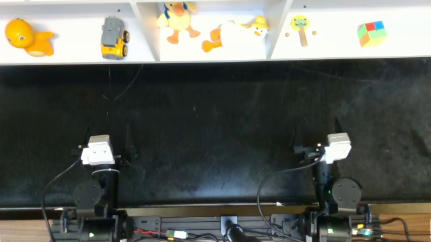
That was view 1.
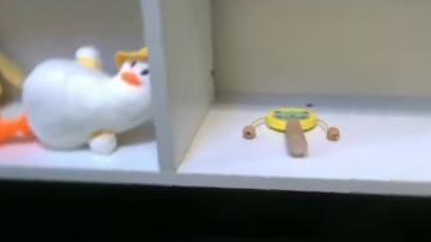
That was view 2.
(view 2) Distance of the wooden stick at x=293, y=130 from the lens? 36.6cm
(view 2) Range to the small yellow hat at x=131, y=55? 35.8cm
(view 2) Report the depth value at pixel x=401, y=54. 44.5cm
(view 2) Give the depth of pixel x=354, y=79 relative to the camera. 46.6cm
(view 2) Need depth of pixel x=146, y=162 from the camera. 34.0cm
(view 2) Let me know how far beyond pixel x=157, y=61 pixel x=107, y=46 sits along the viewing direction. 19.2cm
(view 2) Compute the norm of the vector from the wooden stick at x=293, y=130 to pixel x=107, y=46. 24.4cm
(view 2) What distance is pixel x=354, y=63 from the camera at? 45.9cm
